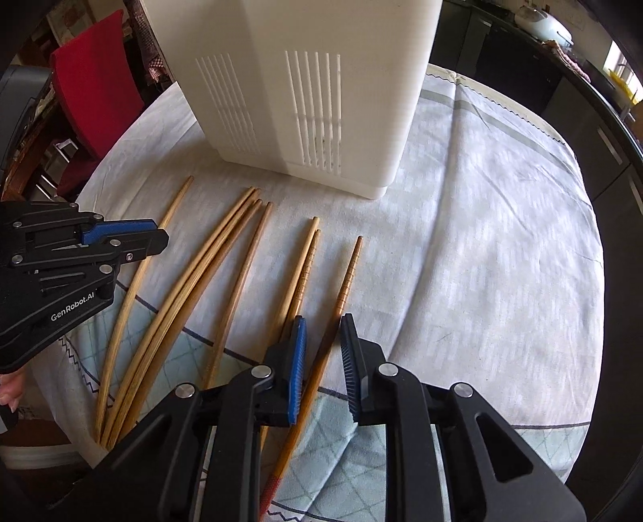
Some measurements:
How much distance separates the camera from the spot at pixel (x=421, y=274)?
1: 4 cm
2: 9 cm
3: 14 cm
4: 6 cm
3
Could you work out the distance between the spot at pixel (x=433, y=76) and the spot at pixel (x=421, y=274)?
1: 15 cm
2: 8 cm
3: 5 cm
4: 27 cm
4
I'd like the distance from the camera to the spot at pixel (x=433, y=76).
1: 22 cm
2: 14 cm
1
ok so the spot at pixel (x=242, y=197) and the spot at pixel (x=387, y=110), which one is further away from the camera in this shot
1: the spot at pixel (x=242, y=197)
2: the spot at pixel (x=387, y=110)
1
